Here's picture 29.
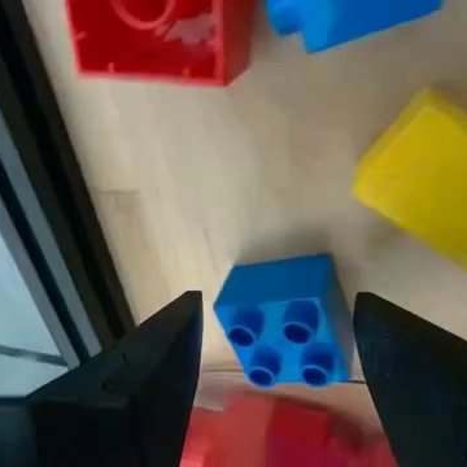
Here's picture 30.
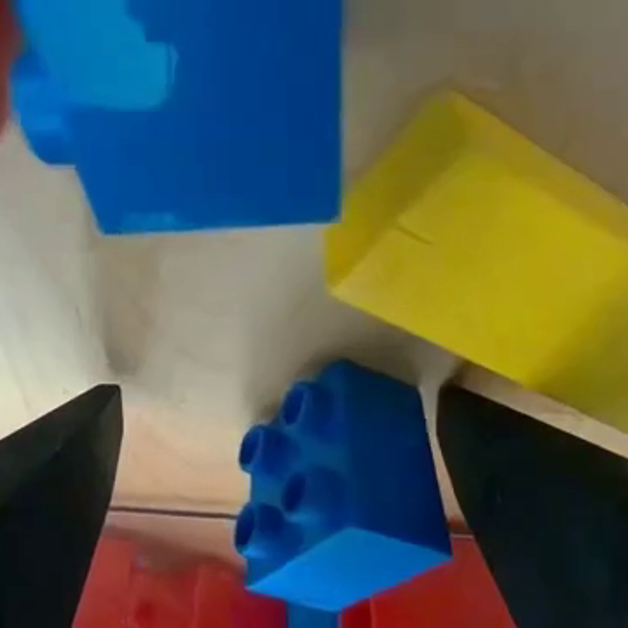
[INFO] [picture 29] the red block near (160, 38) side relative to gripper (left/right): Left.
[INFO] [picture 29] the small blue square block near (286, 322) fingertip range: 0.6 cm.
